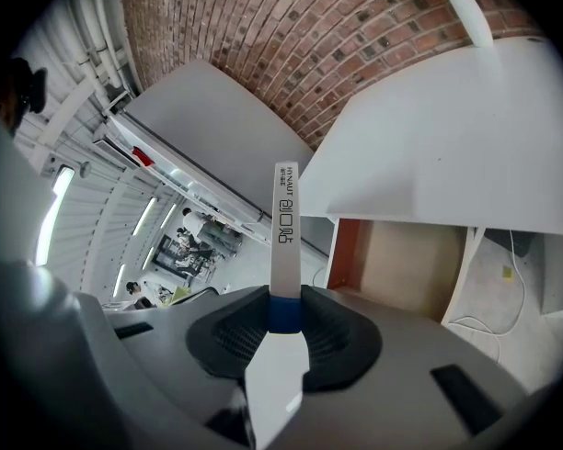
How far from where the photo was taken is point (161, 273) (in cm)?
356.9

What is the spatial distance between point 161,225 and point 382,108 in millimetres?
5399

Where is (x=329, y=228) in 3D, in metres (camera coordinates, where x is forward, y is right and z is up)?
(0.870, 0.311, -0.022)

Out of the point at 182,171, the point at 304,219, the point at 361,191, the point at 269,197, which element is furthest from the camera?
the point at 304,219

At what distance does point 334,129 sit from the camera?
0.365m

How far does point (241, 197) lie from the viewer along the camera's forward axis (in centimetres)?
58.6

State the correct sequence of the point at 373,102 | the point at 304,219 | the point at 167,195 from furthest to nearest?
the point at 167,195 → the point at 304,219 → the point at 373,102

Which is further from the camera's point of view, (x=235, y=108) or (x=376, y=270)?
(x=235, y=108)

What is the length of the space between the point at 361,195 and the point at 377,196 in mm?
23

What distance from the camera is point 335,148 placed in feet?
0.969

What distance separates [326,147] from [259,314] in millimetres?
396

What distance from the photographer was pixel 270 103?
658 millimetres

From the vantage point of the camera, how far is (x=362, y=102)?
32.3cm

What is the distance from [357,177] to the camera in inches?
7.52

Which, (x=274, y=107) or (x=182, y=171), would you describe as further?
(x=274, y=107)

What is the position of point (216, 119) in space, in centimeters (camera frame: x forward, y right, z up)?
(50.5, -29.5, 46.9)

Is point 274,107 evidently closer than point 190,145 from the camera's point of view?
No

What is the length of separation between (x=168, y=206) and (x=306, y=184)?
5170mm

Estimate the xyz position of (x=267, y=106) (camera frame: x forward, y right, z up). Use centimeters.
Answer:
(68.5, -9.2, 71.8)

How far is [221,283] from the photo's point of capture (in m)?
2.845

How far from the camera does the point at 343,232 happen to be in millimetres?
368

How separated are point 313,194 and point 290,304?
21.2 cm

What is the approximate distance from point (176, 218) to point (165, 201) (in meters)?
0.650
